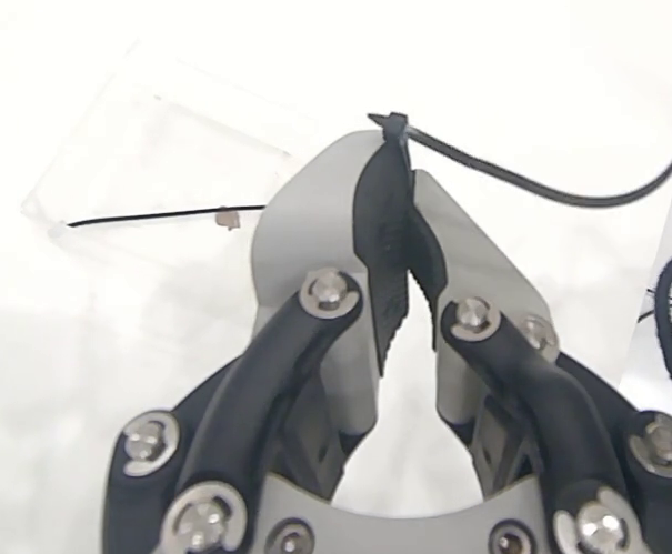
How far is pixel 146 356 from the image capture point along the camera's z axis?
0.856 ft

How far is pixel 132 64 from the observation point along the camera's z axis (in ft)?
0.924

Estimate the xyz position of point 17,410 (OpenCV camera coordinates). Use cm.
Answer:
(-13.2, 5.4, 24.6)

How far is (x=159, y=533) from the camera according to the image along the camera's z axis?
2.80 inches

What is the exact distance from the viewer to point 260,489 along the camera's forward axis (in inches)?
2.85

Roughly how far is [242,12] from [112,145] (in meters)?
0.111

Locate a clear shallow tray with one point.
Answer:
(124, 119)

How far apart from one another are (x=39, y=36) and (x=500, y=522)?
0.310 metres

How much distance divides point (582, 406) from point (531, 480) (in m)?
0.013

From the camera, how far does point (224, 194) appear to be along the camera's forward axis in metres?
0.282

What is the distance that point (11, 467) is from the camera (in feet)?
0.793

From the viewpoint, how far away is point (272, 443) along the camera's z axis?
0.077 m

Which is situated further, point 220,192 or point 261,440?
point 220,192

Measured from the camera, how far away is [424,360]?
291 mm

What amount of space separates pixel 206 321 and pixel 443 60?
0.219m

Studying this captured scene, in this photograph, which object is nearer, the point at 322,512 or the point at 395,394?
the point at 322,512

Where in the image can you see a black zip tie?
(569, 198)

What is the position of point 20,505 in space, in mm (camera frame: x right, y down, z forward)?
(-125, 89, 240)

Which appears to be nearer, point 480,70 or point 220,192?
point 220,192
